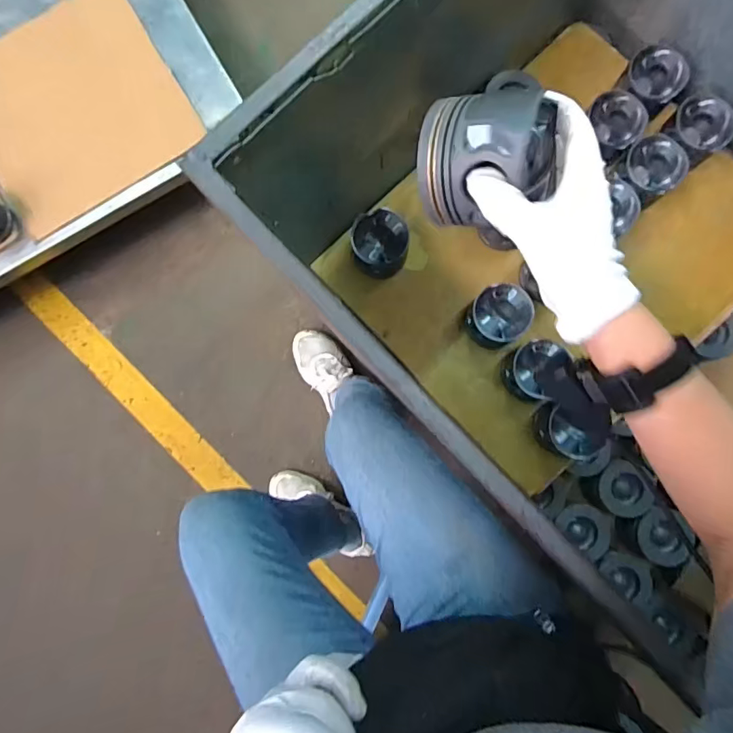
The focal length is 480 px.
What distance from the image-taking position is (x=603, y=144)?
2.438ft

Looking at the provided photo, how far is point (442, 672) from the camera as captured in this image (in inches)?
14.37

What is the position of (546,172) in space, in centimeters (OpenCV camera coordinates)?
(13.6, -14.7, 36.5)

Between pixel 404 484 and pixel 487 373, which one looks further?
pixel 487 373

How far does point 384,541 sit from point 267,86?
18.76 inches

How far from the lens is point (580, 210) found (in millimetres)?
321

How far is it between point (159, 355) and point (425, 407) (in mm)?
881

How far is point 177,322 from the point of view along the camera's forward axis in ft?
3.641

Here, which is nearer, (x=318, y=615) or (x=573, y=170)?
(x=573, y=170)

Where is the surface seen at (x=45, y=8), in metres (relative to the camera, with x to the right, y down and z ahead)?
(-0.663, -0.740, 0.997)

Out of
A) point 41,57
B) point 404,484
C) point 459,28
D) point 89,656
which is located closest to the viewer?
point 404,484

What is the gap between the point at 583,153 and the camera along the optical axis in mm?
327

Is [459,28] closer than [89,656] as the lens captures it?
Yes

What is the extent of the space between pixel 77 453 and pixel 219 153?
1.028m

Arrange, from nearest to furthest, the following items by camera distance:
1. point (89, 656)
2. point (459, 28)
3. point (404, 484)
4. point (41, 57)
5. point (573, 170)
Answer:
point (573, 170) → point (404, 484) → point (459, 28) → point (41, 57) → point (89, 656)

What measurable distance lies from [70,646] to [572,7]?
163.9 cm

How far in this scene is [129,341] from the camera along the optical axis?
111.5 centimetres

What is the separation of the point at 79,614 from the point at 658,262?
142.2 centimetres

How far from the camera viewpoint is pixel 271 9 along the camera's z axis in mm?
1141

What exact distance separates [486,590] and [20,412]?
1140 mm

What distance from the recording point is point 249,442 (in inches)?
42.22

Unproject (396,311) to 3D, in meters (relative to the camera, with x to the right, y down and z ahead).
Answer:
(0.049, -0.089, 0.786)

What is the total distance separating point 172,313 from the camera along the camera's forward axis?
1.113m
